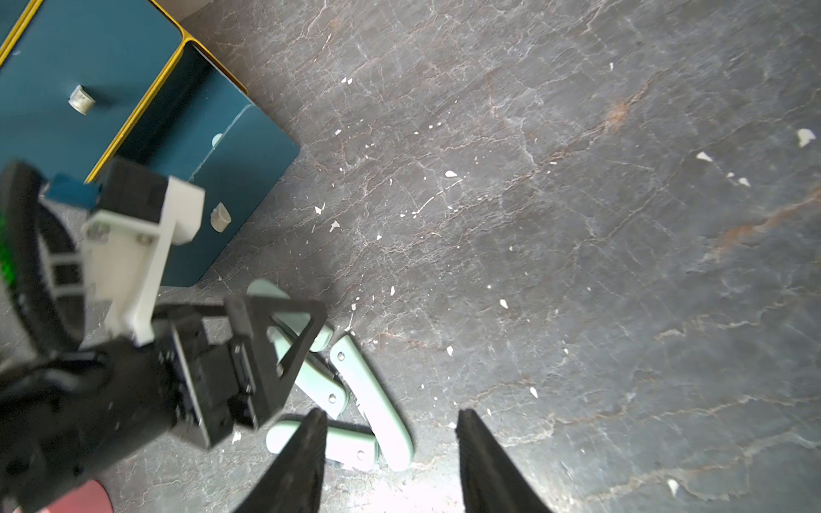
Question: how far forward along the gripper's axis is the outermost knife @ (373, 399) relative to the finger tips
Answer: Approximately 9cm.

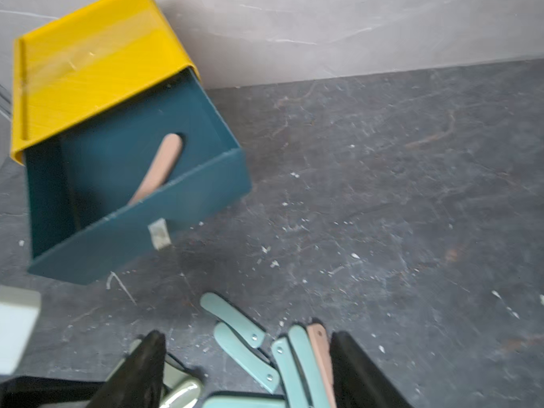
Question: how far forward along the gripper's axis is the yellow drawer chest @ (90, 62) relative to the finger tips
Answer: Approximately 25cm.

